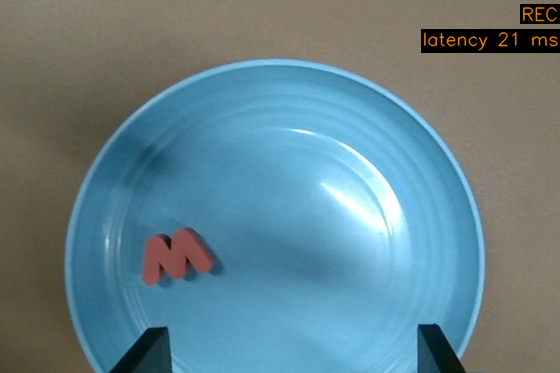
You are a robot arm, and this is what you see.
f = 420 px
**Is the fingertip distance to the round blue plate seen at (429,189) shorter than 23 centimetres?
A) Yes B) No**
A)

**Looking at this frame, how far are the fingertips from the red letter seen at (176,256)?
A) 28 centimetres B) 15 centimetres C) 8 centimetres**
C)

